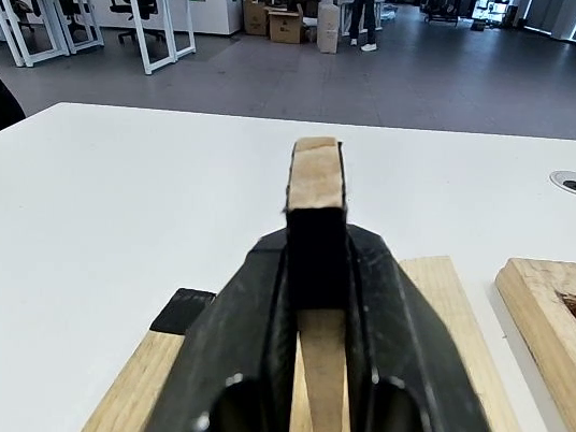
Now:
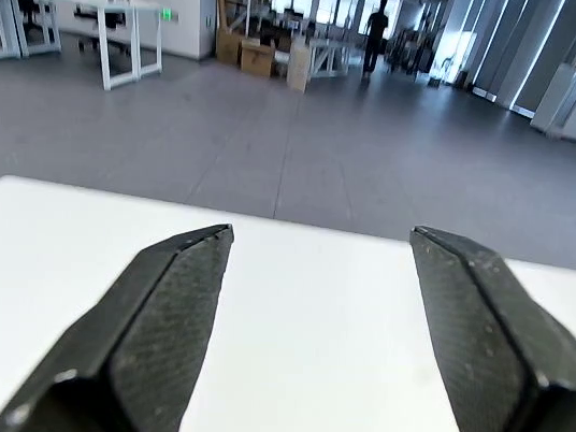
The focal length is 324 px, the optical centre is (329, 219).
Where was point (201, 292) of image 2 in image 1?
on the gripper
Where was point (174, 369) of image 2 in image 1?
on the gripper
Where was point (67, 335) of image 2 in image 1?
on the gripper
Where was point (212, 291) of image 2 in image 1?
on the gripper
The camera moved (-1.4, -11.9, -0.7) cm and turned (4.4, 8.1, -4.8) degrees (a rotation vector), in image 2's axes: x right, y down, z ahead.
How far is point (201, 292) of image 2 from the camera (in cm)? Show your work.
Same point in image 1: it moves with the camera, so can't triangulate
Depth ≈ 7.9 cm
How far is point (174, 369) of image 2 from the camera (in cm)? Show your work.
Same point in image 1: it moves with the camera, so can't triangulate
Depth ≈ 6.6 cm
